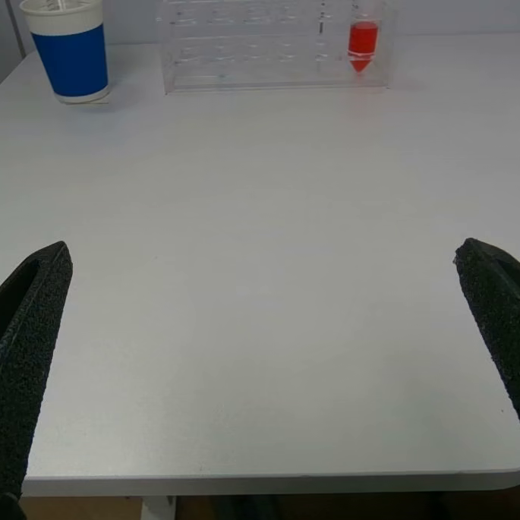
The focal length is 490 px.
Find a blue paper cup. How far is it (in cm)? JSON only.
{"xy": [65, 44], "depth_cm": 47.1}
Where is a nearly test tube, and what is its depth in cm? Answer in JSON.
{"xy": [366, 23], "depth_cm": 49.1}
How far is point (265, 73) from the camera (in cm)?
53.5
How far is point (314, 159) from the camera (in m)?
0.408
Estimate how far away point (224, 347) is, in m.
0.266
